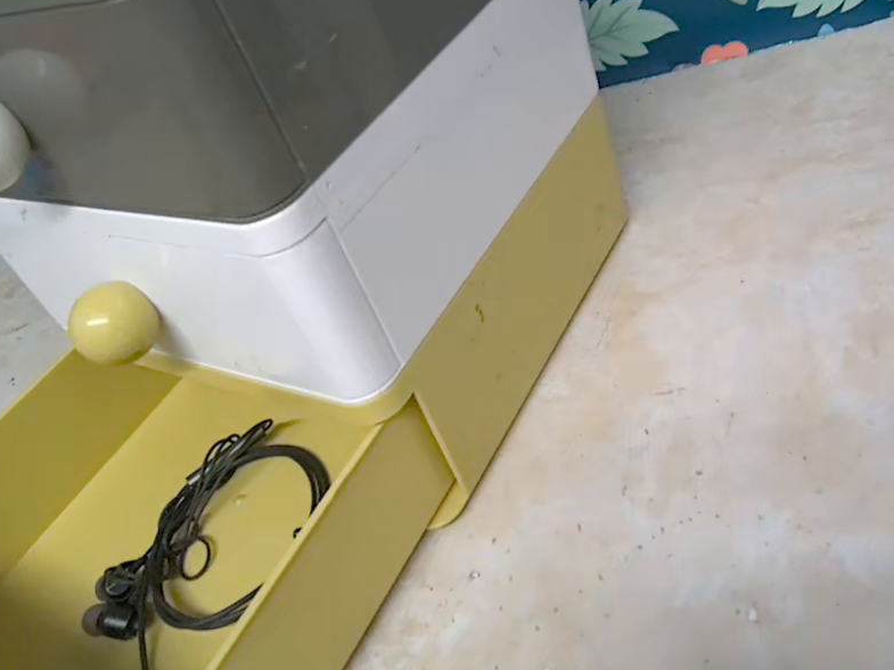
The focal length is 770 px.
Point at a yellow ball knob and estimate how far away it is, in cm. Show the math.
Location: (114, 321)
Opposite edges: (73, 344), (152, 304)
Size in the image = √((152 − 73)² + (344 − 304)²) = 89 px
Actual size ≈ 2.9 cm
Distance from the camera = focal length × actual size / size in the image = 770 × 2.9 / 89 = 25.1 cm
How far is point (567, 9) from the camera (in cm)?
32.6
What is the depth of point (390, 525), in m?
0.278
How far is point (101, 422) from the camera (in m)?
0.378
